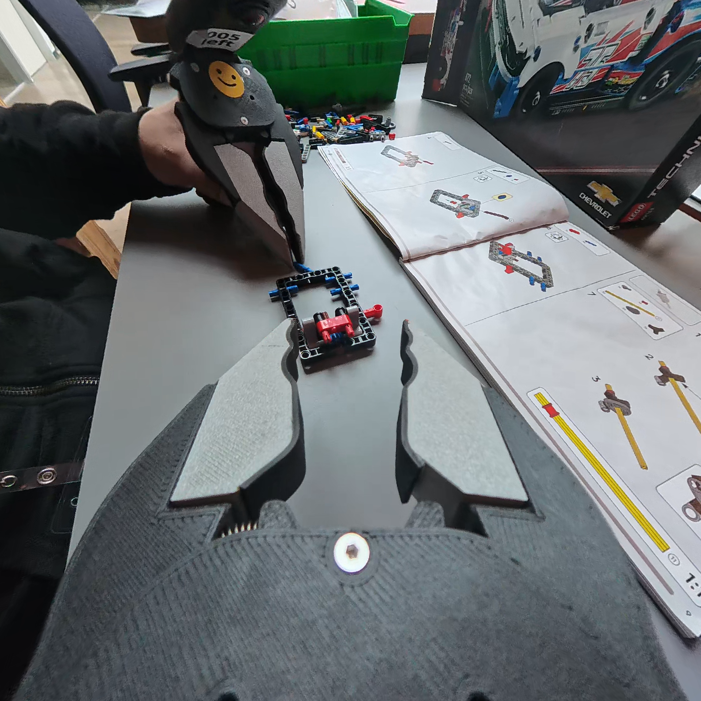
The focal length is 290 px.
**how much farther is the green bin at x=333, y=57 compared to the open instruction booklet at x=531, y=288
Tell me briefly.**
20.8 cm, approximately.

**I need the actual distance from the open instruction booklet at x=531, y=288 to the green bin at x=333, y=57, not the on-screen one. Tell me briefly.**
It's about 48.5 cm.

**Quick check: how far is the point at x=412, y=433 from the point at x=287, y=196? Tell me briefly.**
It comes to 24.0 cm.

**What is the distance between the point at x=20, y=41 and the point at x=568, y=239, measured point to point? Tell me briefly.**
Close to 539.4 cm.

**Need depth of the point at x=316, y=509 from the camera. Tell me briefly.**
Roughly 15.6 cm.

**The point at x=287, y=196 or the point at x=412, y=433, which one's closer? Tell me briefly.**
The point at x=412, y=433, by the look of it.

